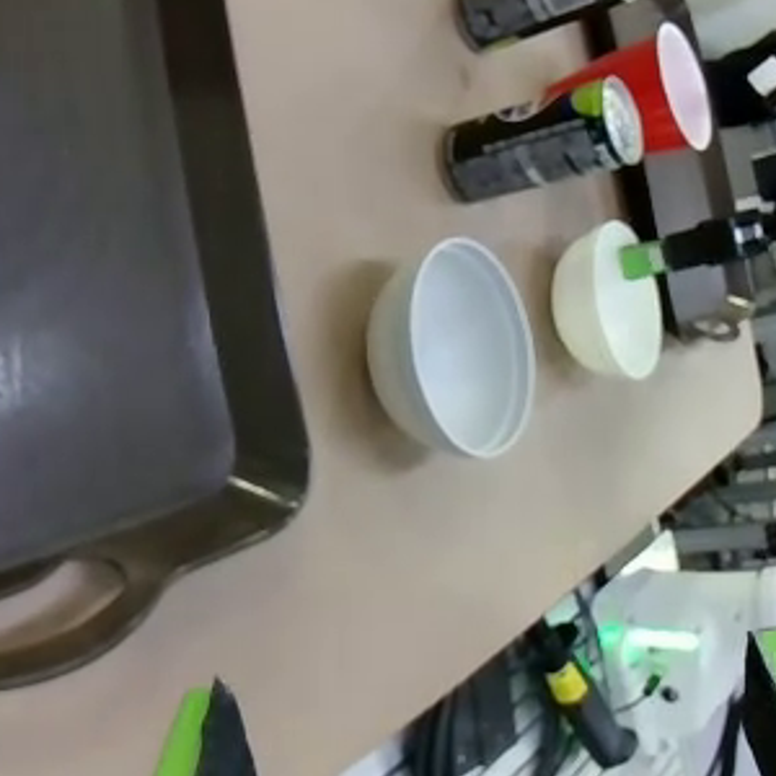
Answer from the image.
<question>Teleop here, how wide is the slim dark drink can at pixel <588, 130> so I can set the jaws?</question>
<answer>Somewhere near 0.046m.</answer>
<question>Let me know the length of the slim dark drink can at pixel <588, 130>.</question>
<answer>Roughly 0.119m.</answer>
